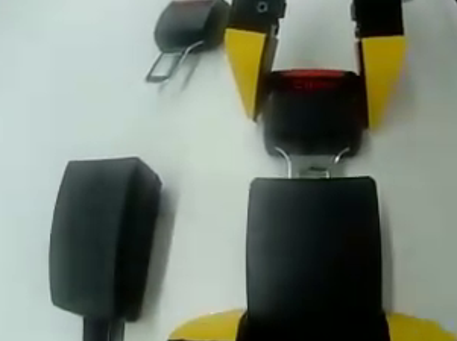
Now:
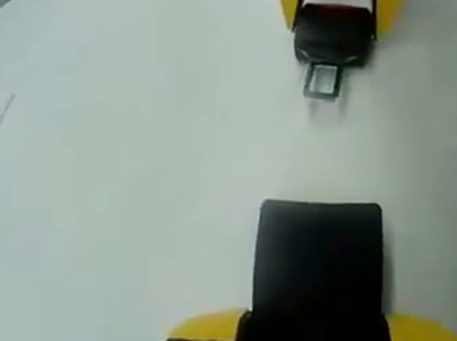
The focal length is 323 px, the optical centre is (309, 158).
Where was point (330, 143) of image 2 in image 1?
[171, 106]
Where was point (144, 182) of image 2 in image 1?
[38, 143]
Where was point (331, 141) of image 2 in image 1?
[173, 105]
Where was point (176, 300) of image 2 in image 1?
[36, 234]
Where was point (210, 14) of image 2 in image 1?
[124, 7]
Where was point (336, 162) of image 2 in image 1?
[170, 122]
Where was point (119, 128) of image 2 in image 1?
[34, 103]
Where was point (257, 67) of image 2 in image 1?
[140, 48]
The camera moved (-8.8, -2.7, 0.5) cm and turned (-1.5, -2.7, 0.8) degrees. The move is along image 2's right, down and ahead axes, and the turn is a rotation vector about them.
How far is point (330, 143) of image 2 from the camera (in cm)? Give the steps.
Same point in image 1: (171, 106)
Lens distortion: too large to triangulate
Depth by eye ~ 18.2 cm
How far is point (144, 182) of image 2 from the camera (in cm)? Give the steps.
Same point in image 1: (38, 143)
Lens distortion: too large to triangulate
Depth by eye ~ 17.4 cm
